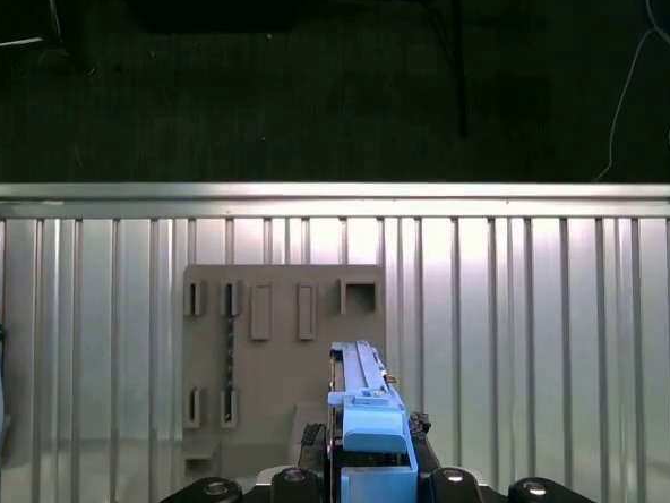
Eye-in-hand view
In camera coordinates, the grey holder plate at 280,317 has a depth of 45.7 cm.
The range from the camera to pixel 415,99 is 132.6 cm.
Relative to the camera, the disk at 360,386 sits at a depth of 16.8 cm.
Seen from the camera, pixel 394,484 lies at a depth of 11.8 cm.
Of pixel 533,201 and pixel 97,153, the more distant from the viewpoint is pixel 97,153.
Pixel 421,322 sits 47.2 cm from the camera.
